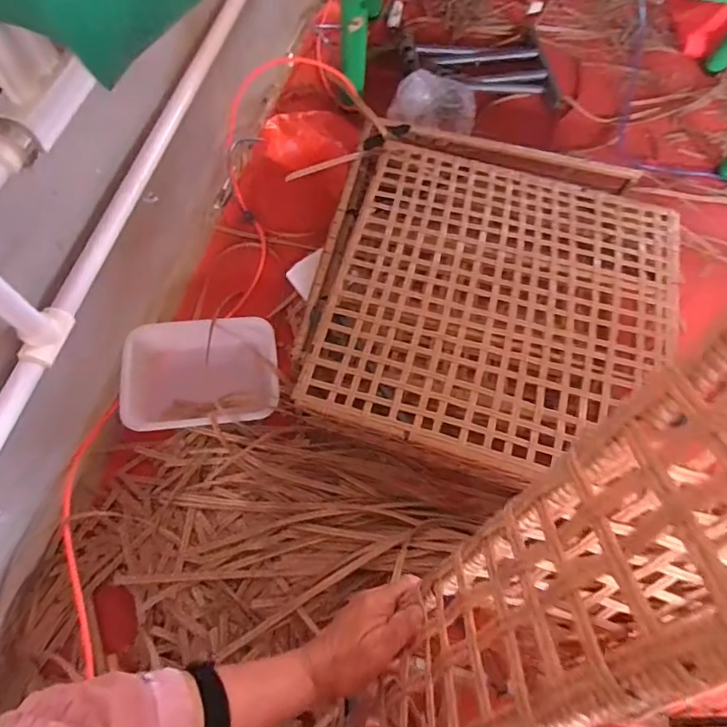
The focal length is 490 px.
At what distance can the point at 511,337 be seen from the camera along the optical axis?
2.816 feet

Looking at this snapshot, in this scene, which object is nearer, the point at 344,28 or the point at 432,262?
the point at 432,262

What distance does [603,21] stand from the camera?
1386mm

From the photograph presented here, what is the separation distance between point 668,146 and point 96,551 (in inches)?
59.96

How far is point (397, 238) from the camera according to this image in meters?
0.91

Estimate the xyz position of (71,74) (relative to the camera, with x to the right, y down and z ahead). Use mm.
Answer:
(-312, -309, 477)

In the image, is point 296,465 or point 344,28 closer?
point 296,465

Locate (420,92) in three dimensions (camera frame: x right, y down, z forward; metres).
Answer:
(0.135, -0.651, 1.125)

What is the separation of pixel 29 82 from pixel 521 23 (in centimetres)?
142.0

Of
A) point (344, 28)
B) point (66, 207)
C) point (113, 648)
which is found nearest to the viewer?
point (66, 207)

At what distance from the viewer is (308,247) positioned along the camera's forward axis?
1037 millimetres

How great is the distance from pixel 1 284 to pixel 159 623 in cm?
54.2

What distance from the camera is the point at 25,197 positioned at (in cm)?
51.7

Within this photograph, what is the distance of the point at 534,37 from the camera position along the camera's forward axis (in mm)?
1267

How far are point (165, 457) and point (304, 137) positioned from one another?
28.88 inches

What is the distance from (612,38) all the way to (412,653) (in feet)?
5.36

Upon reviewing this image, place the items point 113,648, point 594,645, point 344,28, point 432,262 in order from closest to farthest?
point 594,645, point 113,648, point 432,262, point 344,28

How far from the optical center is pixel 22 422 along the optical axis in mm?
570

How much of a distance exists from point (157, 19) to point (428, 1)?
1.26 meters

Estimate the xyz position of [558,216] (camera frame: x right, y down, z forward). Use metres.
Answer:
(0.378, -0.291, 0.956)

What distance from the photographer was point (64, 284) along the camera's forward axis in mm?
614

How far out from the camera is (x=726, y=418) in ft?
0.77

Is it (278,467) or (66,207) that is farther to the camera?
(278,467)
